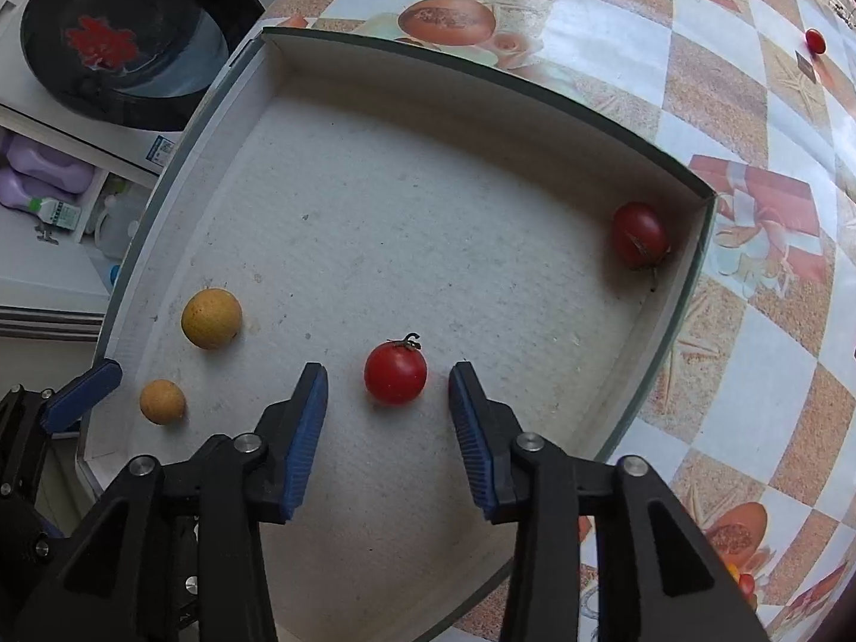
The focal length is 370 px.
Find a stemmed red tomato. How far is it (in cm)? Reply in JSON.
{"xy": [396, 372], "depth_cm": 11.7}
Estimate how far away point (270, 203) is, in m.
0.166
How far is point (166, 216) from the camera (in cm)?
16.1
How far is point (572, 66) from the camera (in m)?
0.132
